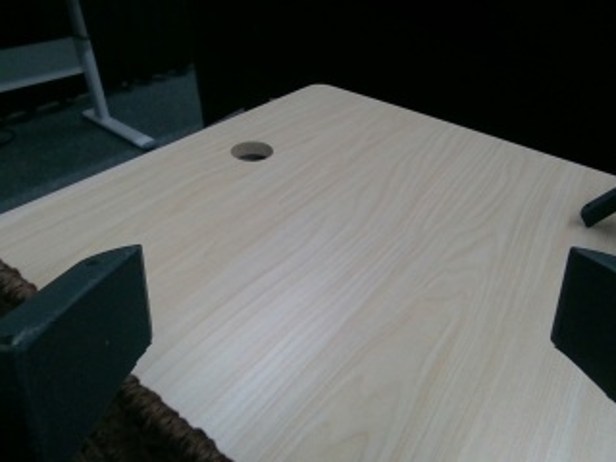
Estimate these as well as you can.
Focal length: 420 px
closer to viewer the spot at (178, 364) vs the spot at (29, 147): The spot at (178, 364).
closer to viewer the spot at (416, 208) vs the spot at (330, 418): The spot at (330, 418).
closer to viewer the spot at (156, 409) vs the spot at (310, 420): The spot at (156, 409).
